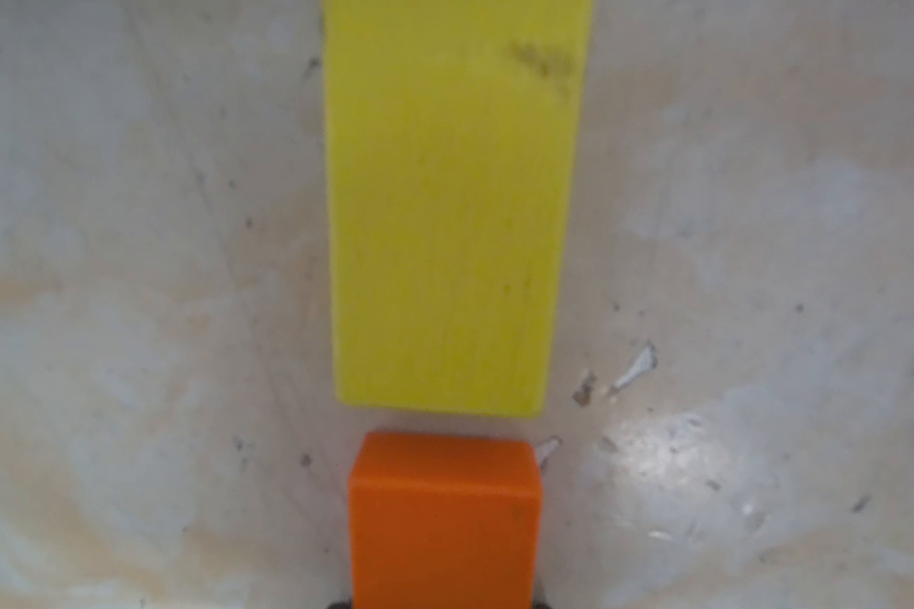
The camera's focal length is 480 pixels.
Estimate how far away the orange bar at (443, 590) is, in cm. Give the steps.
Physical size ≈ 2.7 cm
Opposite edges: (353, 590), (531, 590)
Size in the image = 531 - 353 = 178 px
Distance = focal length × physical size / size in the image = 480 × 2.7 / 178 = 7.3 cm
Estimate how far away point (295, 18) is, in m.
0.060
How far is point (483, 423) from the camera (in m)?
0.078
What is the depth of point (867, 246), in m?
0.063
